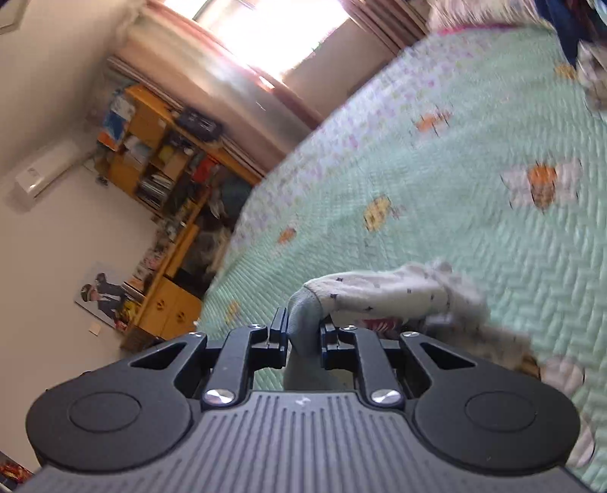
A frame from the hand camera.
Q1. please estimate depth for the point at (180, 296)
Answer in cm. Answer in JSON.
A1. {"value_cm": 180.7}

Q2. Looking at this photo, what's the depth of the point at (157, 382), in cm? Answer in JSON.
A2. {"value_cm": 6.0}

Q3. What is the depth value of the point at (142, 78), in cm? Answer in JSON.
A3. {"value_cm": 199.4}

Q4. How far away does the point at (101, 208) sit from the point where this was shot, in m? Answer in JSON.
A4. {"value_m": 2.186}

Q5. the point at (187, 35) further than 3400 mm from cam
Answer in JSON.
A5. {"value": false}

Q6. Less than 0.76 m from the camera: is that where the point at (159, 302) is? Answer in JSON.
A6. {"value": false}

